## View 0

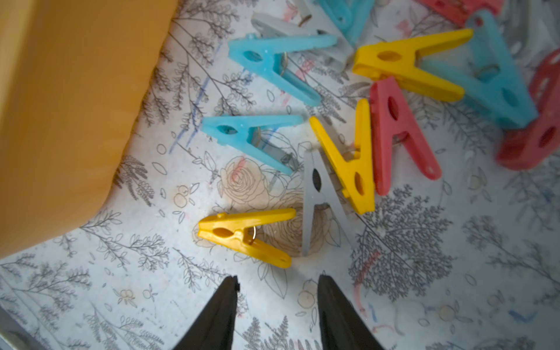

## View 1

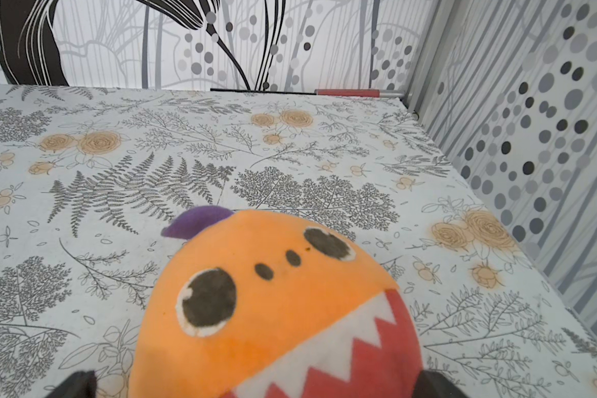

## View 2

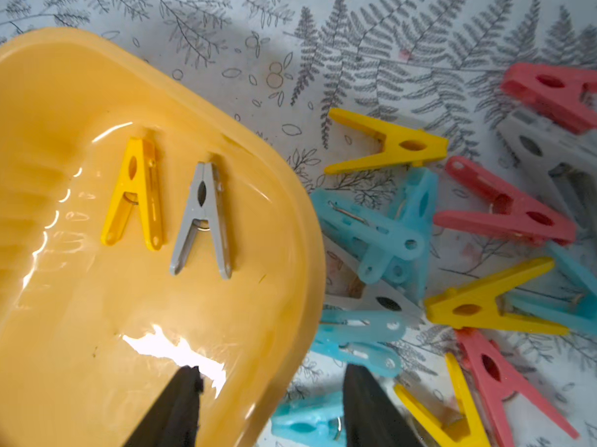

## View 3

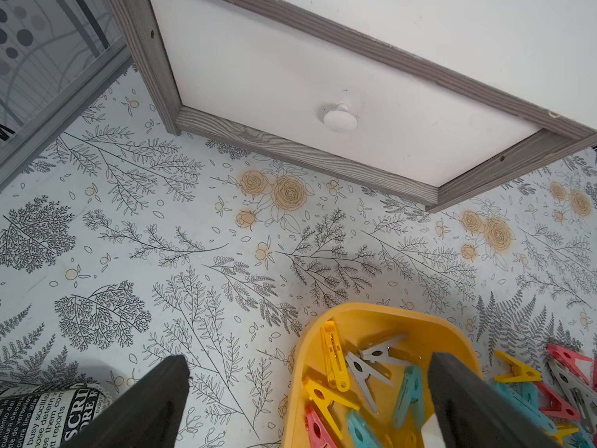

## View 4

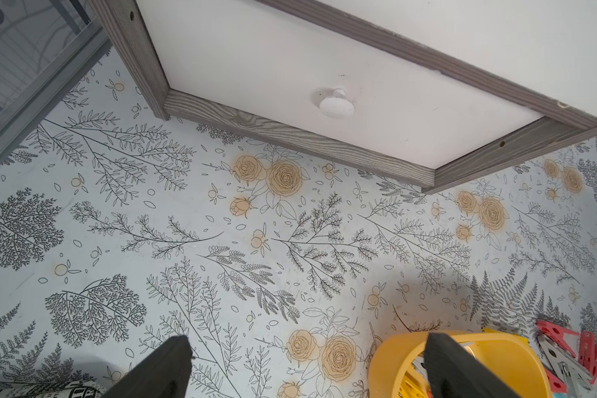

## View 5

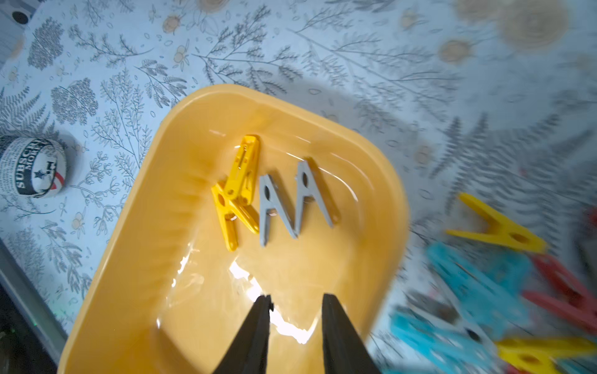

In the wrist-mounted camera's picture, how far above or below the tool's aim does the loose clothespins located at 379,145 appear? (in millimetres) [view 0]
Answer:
Up: 56mm
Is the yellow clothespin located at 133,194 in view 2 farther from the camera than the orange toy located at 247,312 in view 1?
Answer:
Yep
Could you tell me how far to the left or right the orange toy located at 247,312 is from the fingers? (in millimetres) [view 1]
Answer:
Left: 3mm
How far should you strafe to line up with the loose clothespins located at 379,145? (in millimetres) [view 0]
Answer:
Right: 52mm
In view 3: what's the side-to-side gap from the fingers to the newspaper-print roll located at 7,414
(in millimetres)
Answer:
Left: 199mm
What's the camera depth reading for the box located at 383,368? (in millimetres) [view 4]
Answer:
227mm
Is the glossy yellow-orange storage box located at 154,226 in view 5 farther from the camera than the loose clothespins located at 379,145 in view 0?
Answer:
Yep
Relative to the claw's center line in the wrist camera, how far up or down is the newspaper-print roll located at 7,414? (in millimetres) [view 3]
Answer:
Down: 102mm
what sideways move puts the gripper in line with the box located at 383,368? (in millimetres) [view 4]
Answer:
Right: 71mm
